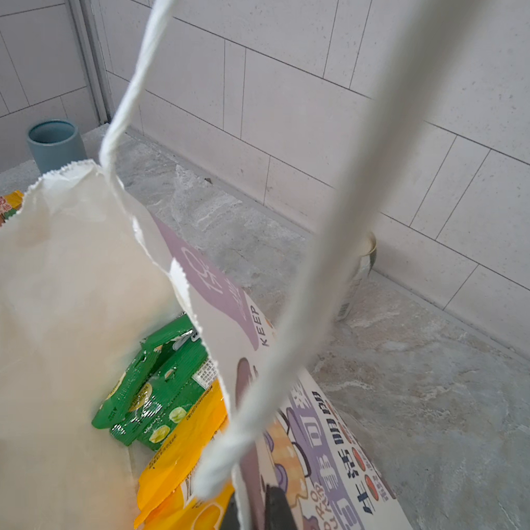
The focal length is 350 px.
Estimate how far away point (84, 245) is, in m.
0.202
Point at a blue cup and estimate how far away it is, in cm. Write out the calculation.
Location: (53, 137)
Endpoints: (31, 152), (79, 134)
Size in pixels = sqrt((79 - 31)**2 + (152 - 134)**2) = 51 px
True size ~ 7.4 cm
Depth = focal length * true size / size in pixels = 350 * 7.4 / 51 = 50.8 cm
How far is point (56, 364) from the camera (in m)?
0.239
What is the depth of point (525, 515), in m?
0.354
